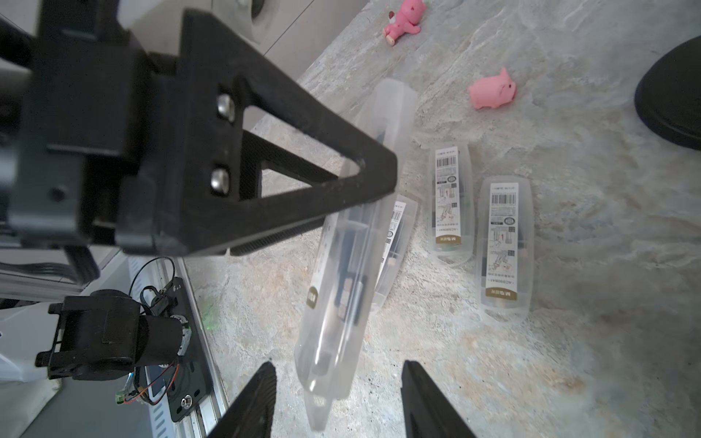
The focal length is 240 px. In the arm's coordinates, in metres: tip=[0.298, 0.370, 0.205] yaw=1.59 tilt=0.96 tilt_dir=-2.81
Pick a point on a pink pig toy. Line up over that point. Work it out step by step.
Pink pig toy: pixel (493, 92)
Going straight down, the gripper lands at: (413, 360)
Offset right in the picture ~ 0.127 m
Offset up in the picture ~ 0.269 m
Picture right, in the arm's axes = (cos(yaw), sin(yaw)) = (cos(1.59), sin(1.59)) = (-0.019, 1.000)
Picture up, in the arm's axes = (-sin(yaw), cos(yaw)) = (-1.000, -0.019)
Move = offset right * picture right + offset up * picture up = 0.127 * (-0.019, 1.000) + 0.269 * (-1.000, -0.019) = (-0.271, 0.122) m
Target = tip + move = (0.298, 0.370) + (-0.271, 0.122) = (0.027, 0.492) m
Length of the move = sqrt((-0.271)**2 + 0.122**2) = 0.297 m
Already lined up (within 0.02 m)? 0.297 >= 0.02, so no
